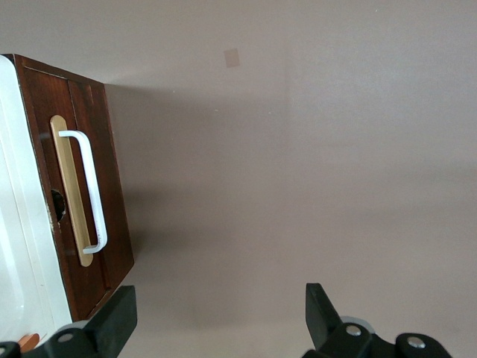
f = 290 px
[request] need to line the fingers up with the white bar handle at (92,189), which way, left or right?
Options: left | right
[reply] left
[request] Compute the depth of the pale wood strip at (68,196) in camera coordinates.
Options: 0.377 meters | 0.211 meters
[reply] 0.377 meters
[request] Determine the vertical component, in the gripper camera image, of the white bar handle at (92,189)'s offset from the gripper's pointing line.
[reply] Up: 0.007 meters.
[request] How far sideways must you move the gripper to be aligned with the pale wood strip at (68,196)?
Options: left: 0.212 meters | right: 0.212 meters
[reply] left: 0.212 meters
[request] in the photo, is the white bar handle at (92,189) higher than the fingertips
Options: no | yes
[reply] yes
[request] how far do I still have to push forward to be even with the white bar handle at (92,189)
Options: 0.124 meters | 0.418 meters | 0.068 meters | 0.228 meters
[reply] 0.228 meters
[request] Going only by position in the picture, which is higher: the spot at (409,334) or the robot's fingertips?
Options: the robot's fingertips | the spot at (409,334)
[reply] the robot's fingertips
